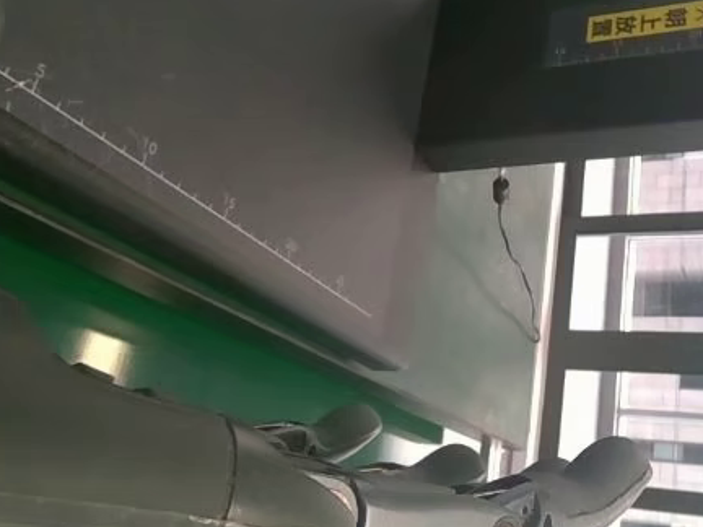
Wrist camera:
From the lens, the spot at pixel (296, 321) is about 39.9 cm away.
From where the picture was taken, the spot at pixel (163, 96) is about 30.4 cm away.
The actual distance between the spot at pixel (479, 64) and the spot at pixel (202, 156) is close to 24.3 cm.
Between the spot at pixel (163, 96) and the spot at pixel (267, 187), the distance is 7.2 cm.
